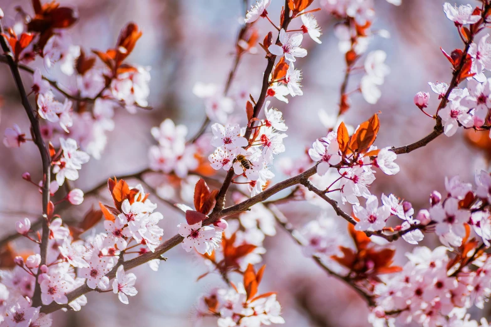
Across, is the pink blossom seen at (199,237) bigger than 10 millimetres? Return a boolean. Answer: True
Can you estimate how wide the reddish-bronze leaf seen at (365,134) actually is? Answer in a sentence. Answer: To grasp the reddish-bronze leaf seen at (365,134), the gripper must open about 11 millimetres.
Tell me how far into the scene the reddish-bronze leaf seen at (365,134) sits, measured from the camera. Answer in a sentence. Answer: The reddish-bronze leaf seen at (365,134) is at a depth of 282 millimetres.
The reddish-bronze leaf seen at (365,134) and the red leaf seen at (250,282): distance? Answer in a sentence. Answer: The distance separating the reddish-bronze leaf seen at (365,134) and the red leaf seen at (250,282) is roughly 146 millimetres.
